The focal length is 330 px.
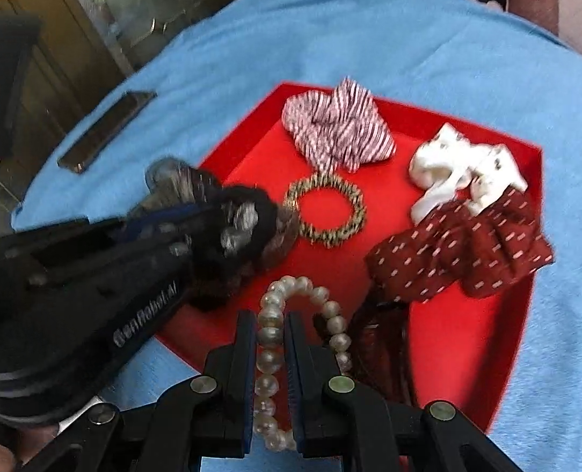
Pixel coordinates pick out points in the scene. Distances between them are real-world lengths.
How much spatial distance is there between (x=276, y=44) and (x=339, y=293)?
0.363m

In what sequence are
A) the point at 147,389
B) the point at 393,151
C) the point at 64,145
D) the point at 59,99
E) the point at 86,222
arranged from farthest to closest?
the point at 59,99
the point at 64,145
the point at 393,151
the point at 147,389
the point at 86,222

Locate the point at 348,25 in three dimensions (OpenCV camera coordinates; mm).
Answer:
(89, -303, 401)

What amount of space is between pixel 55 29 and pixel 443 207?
916 millimetres

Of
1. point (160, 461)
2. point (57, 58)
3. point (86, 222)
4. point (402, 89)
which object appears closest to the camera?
point (160, 461)

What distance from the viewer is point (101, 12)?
2.032ft

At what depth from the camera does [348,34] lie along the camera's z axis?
0.386 metres

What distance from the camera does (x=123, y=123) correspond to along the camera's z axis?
371 mm

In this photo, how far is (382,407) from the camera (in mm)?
69

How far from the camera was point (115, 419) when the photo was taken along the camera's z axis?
0.197 ft

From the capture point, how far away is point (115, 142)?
1.175 ft

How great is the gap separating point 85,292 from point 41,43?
0.867 meters

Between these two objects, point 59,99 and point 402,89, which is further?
point 59,99

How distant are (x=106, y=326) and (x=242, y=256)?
106 mm

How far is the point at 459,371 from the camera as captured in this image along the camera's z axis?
151mm

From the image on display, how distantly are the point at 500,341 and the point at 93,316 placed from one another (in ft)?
0.600

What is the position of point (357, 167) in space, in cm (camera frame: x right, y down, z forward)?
(4.9, -5.0, 23.5)

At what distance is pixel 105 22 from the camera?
644mm

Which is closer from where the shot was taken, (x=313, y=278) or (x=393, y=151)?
(x=313, y=278)

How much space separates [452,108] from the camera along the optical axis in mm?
270

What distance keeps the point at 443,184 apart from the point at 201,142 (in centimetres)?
22.8

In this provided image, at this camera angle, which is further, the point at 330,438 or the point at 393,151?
the point at 393,151

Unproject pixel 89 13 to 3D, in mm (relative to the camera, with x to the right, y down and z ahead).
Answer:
(-512, -588, 595)
